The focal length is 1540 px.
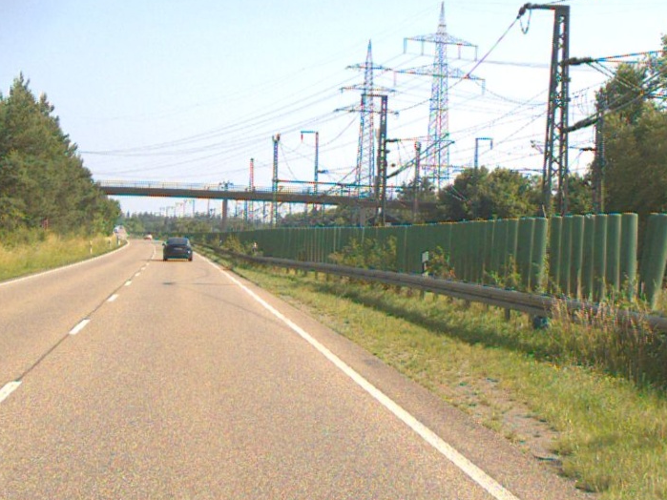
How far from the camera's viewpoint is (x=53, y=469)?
9.97 metres

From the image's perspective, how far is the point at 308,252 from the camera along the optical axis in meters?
57.9

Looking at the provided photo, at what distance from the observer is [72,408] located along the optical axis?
1363 cm

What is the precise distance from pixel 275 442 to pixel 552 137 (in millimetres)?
41565

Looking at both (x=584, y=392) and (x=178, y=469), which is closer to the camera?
(x=178, y=469)

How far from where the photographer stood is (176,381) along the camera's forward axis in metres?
16.4

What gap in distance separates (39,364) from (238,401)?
4.56 metres

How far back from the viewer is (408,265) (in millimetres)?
40913

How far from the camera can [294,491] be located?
9.39m

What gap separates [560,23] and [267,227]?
20.1 metres

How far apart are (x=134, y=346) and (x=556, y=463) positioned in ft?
35.7

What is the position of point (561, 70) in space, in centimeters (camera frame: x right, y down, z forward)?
(769, -580, 5268)

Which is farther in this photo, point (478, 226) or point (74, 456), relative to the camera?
point (478, 226)

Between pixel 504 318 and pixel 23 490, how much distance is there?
20200mm

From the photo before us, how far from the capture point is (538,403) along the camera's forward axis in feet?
49.7

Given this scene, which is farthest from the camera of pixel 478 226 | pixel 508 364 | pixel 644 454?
pixel 478 226

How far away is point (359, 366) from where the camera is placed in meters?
18.6

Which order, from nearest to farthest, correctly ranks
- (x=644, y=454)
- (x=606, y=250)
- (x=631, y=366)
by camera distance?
(x=644, y=454)
(x=631, y=366)
(x=606, y=250)

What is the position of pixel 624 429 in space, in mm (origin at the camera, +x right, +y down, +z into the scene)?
(2323, 1371, 12562)

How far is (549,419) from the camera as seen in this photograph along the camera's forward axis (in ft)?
46.0

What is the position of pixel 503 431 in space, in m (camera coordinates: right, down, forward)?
(1.39, 1.42, 12.78)

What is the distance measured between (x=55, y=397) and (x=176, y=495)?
5.75 meters

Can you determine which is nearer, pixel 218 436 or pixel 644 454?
pixel 644 454
